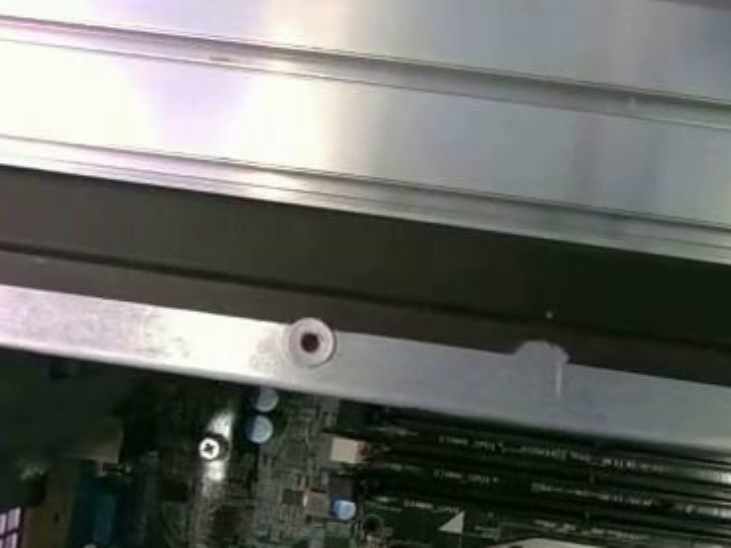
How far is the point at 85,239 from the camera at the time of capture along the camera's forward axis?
82 mm

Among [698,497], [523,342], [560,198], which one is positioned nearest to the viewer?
[523,342]

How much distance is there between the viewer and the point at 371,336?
0.260 feet

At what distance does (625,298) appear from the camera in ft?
0.252

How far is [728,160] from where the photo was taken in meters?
0.245

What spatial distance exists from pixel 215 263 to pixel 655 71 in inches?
8.32

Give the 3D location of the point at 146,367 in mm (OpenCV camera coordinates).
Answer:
(-22, 10, 82)

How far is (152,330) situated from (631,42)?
21.7 centimetres

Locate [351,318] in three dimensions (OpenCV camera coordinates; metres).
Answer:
(-0.001, 0.005, 0.080)

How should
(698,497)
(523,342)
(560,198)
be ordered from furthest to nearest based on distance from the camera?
(560,198) → (698,497) → (523,342)

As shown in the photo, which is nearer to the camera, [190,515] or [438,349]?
[438,349]

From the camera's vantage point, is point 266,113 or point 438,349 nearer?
point 438,349

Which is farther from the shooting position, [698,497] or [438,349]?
[698,497]

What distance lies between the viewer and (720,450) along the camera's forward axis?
2.97 inches

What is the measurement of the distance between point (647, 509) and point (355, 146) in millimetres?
142

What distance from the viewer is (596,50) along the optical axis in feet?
0.823

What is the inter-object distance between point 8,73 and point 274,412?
140 millimetres

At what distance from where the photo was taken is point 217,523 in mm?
231

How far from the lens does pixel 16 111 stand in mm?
259

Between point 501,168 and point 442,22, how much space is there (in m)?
0.051

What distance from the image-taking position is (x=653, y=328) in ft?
0.250

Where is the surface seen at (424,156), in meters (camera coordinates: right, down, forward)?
(0.019, -0.037, 0.252)
